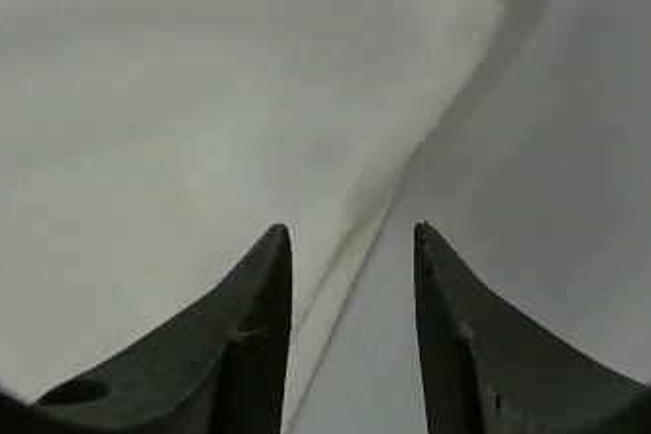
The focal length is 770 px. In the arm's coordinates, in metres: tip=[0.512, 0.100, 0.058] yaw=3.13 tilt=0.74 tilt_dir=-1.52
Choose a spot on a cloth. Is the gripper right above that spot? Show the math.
Cloth: pixel (51, 57)
Going straight down, the gripper lands at: (360, 188)
Gap right in the picture ~ -0.076 m
Gap up in the picture ~ 0.033 m
Picture right, in the arm's axes = (cos(yaw), sin(yaw)) = (cos(3.13), sin(3.13)) = (-1.000, 0.012)
Picture up, in the arm's axes = (-sin(yaw), cos(yaw)) = (-0.012, -1.000)
Move = gap right * picture right + gap up * picture up = -0.076 * (-1.000, 0.012) + 0.033 * (-0.012, -1.000) = (0.076, -0.034) m
Goal = tip + move = (0.512, 0.100) + (0.076, -0.034) = (0.588, 0.066) m
Distance to move = sqrt(0.076**2 + (-0.034)**2) = 0.083 m
Lined up (within 0.02 m)? 0.083 >= 0.02, so no
